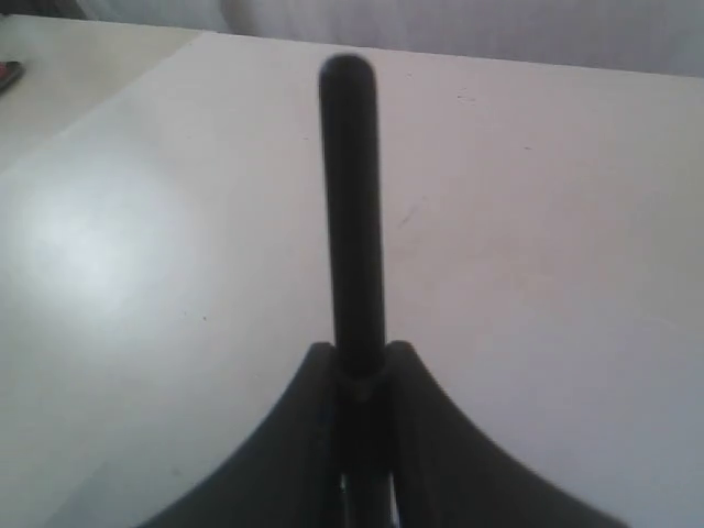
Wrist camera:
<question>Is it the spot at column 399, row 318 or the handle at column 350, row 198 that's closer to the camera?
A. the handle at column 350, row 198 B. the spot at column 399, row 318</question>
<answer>A</answer>
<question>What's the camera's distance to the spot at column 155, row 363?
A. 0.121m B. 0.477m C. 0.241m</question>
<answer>B</answer>
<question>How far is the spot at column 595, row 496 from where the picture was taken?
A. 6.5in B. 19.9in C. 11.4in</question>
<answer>C</answer>
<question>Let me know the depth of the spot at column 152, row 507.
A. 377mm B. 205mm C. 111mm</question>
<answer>A</answer>
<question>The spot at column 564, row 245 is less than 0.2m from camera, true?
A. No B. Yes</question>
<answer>A</answer>
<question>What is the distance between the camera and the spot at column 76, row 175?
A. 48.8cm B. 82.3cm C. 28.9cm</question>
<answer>B</answer>
